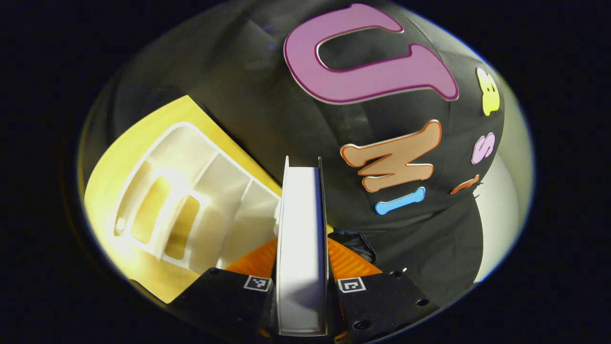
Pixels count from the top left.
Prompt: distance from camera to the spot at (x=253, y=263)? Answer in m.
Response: Around 0.085m.

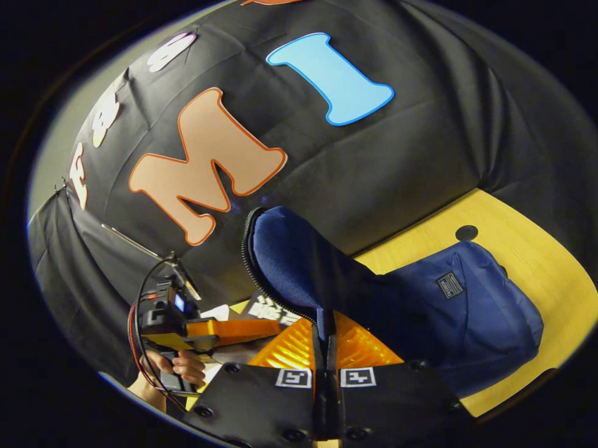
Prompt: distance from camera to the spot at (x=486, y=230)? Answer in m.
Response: Around 0.252m.

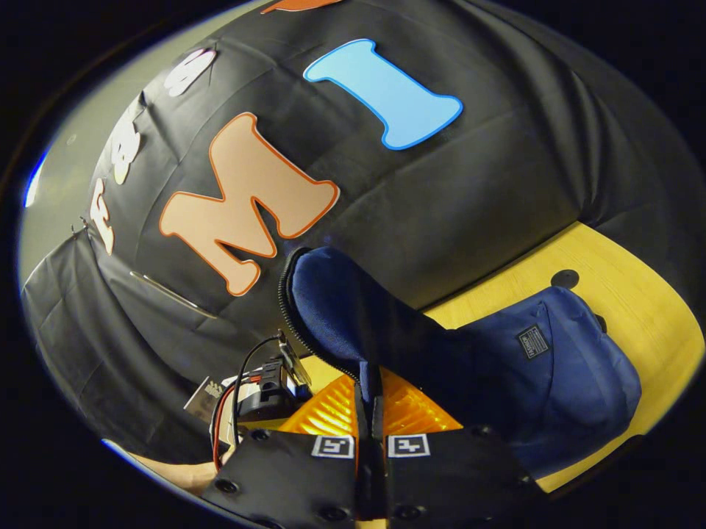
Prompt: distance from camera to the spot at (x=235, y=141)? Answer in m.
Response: Around 0.323m.

